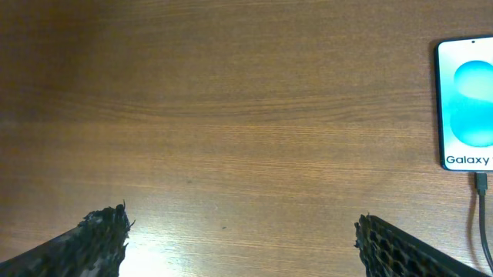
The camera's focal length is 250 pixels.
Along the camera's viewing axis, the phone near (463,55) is 29.9 cm out.
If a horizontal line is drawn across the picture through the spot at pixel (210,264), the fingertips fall above it.
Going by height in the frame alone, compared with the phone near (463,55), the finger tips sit lower.
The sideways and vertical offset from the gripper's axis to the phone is 26.2 cm to the right and 3.2 cm up.
